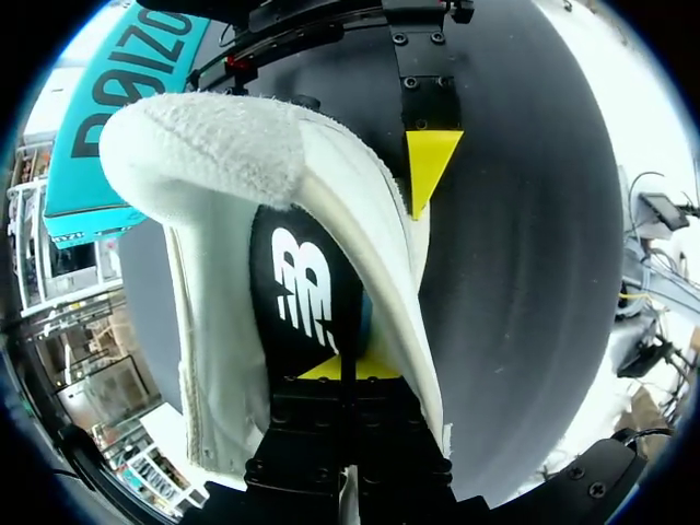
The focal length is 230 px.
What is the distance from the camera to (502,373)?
111 mm

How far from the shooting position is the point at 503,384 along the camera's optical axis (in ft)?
0.367

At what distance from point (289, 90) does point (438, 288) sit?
0.537 feet

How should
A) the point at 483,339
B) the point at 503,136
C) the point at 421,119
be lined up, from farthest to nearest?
the point at 483,339 → the point at 503,136 → the point at 421,119

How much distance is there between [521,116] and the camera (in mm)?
82

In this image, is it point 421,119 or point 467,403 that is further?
point 467,403

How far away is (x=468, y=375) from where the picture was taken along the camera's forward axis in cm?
11.9

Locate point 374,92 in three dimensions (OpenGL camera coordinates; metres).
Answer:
(0.014, 0.104, -0.107)

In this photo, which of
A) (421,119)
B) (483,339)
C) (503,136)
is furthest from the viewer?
(483,339)

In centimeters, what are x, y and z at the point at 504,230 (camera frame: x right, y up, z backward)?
(8.1, 2.0, -10.0)

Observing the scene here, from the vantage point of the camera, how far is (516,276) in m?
0.102

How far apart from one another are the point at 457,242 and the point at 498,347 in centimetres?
6.8

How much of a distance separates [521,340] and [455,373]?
4.6 centimetres

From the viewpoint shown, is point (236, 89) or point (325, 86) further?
point (325, 86)

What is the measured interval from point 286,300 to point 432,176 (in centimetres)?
7.5

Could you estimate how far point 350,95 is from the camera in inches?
4.42

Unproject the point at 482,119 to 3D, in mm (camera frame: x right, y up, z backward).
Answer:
(72, 81, -92)

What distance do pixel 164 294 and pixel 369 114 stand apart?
29.6cm

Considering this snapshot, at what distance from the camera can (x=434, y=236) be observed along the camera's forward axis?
11.4cm

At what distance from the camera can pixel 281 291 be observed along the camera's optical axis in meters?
0.092

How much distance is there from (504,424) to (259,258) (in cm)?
19.7

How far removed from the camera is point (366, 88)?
4.25 inches

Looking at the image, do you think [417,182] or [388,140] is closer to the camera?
[417,182]
